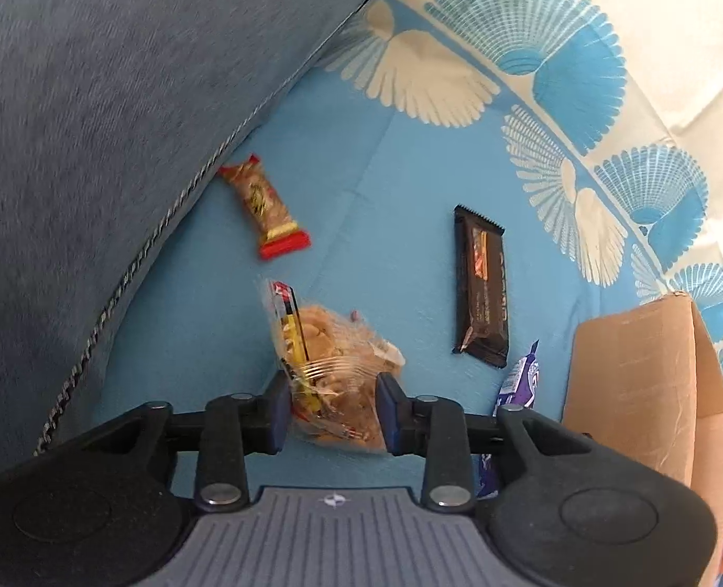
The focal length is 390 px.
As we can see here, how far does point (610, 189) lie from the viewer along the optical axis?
455 mm

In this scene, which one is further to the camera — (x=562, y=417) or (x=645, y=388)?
(x=562, y=417)

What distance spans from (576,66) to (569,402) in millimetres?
374

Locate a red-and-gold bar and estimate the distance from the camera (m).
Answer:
(266, 210), 0.218 m

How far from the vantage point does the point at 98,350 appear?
13.5 centimetres

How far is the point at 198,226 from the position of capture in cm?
21.0

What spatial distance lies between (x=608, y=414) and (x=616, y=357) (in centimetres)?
5.6

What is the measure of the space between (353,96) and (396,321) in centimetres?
19.8

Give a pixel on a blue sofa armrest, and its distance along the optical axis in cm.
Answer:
(61,146), 6.2 cm

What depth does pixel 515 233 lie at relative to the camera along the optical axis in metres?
0.353

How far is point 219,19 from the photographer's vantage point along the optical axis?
0.097 m

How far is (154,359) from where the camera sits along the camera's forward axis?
0.573ft

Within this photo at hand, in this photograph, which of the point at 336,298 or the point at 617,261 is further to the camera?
the point at 617,261

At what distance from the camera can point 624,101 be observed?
1.196ft

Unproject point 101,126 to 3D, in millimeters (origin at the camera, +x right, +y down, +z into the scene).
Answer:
(-62, -40, 72)

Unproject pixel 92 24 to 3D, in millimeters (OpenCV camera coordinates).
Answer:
(-61, -62, 57)

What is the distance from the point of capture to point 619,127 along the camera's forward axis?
0.390m

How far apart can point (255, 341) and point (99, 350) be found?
0.085 m
